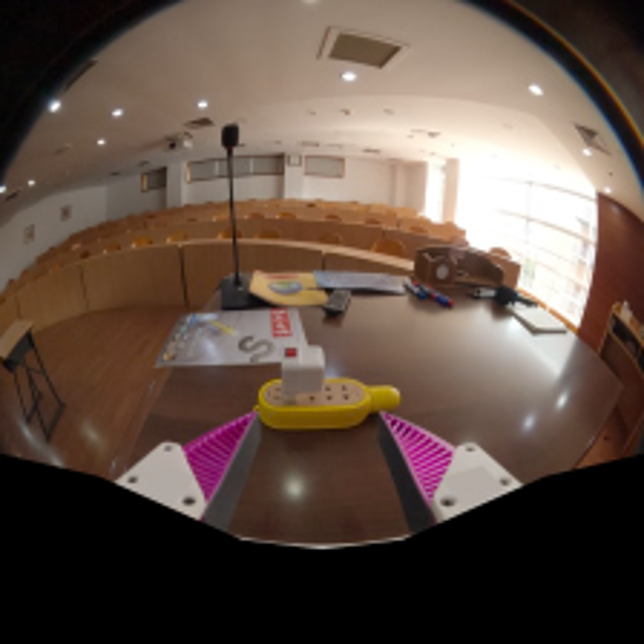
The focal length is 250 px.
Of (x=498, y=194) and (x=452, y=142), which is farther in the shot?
(x=498, y=194)

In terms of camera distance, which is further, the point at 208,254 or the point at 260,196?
the point at 260,196

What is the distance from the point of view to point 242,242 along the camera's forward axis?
233.3 cm

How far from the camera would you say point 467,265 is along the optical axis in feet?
3.084

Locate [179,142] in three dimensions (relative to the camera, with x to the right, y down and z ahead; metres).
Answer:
(-2.342, -2.930, 2.774)

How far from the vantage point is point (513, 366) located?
411 millimetres

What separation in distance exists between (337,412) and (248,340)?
9.89 inches

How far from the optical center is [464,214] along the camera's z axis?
4997 mm

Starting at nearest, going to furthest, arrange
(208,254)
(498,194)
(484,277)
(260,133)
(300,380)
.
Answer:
(300,380) < (484,277) < (208,254) < (260,133) < (498,194)

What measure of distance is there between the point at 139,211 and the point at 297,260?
23.457 ft

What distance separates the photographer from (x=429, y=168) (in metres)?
5.423

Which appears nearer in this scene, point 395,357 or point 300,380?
point 300,380

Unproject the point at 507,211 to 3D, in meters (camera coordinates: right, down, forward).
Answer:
(4.098, -2.429, 3.998)

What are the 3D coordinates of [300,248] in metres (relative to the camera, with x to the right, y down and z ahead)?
(-0.193, -0.632, 2.139)

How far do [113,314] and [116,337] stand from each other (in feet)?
2.488

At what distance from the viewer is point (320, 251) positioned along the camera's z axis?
2.081 meters

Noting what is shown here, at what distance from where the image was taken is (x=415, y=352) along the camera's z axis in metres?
0.462

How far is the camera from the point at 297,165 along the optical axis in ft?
19.983

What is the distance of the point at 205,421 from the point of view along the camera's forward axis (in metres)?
0.283

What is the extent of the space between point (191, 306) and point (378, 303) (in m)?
2.679

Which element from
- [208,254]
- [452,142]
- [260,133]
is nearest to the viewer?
[208,254]

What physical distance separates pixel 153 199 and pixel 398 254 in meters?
7.307

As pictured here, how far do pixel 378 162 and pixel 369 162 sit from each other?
26.9cm
